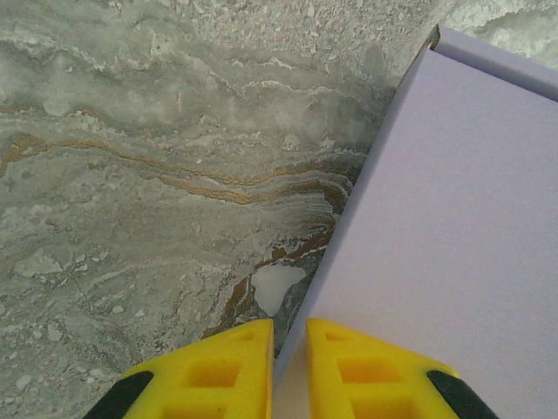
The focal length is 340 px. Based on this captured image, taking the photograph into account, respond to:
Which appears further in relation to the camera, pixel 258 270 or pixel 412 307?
pixel 258 270

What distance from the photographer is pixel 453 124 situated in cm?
9.9

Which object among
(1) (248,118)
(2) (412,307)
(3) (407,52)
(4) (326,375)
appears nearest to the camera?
(4) (326,375)

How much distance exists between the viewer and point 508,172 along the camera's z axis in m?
0.099

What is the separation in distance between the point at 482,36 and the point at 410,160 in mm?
109

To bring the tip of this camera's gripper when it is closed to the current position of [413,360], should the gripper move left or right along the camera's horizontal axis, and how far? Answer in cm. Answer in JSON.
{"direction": "right", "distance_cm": 2.4}

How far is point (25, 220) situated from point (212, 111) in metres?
0.064

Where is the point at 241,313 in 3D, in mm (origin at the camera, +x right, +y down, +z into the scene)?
(-15, 38, 125)

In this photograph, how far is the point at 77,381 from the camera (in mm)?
106

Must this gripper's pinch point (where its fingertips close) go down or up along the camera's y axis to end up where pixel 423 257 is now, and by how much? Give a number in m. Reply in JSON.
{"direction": "up", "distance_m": 0.022}

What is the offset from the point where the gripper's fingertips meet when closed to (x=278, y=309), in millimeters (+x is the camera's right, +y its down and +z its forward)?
(-3, 3, 38)

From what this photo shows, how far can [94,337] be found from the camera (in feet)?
0.350

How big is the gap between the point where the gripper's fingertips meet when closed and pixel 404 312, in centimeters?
3.4

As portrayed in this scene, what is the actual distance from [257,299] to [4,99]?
0.323ft

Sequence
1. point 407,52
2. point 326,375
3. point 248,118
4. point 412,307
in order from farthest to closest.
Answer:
1. point 407,52
2. point 248,118
3. point 412,307
4. point 326,375

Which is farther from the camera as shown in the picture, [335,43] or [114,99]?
[335,43]

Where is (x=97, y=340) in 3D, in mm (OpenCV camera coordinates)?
(-59, 41, 107)

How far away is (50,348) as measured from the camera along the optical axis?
0.102m

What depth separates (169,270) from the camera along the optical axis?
11.4 cm

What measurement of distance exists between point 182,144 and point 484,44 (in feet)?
0.322

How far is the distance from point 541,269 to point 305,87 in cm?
9.6

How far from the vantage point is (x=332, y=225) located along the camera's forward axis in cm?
13.7

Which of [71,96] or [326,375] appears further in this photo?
[71,96]

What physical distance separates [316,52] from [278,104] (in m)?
0.025

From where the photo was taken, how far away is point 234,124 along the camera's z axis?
4.63 inches

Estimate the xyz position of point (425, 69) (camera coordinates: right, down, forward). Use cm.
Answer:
(4.2, -4.2, 10.1)

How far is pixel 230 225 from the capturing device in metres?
0.121
